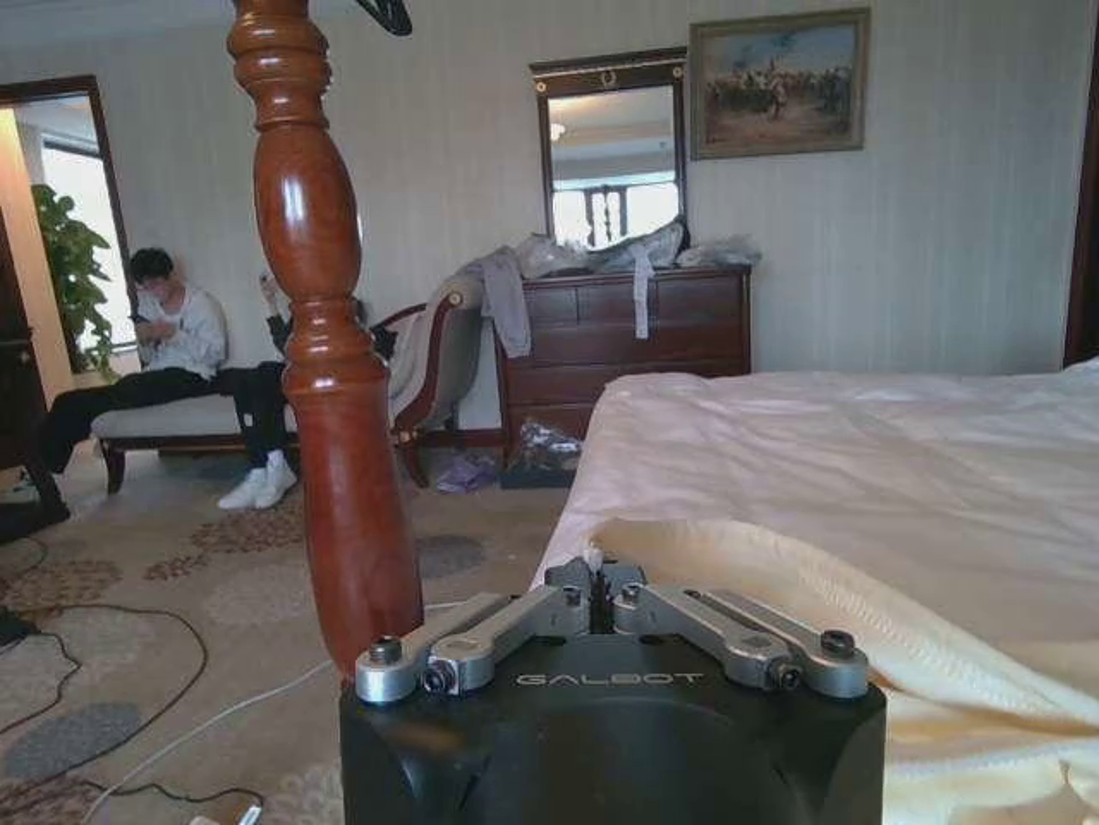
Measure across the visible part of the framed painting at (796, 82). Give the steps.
True span ≈ 80.6 cm
Edge pixels: (693, 89), (866, 78)
Span in pixels = √((866 - 693)² + (89 - 78)²) = 173 px
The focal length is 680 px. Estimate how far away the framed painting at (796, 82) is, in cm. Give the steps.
Depth = focal length × true span / span in pixels = 680 × 80.6 / 173 = 316.8 cm
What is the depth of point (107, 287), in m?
4.929
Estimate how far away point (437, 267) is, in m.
3.609
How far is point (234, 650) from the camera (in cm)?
173.9
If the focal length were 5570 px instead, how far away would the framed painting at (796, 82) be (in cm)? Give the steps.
Depth = focal length × true span / span in pixels = 5570 × 80.6 / 173 = 2595.0 cm
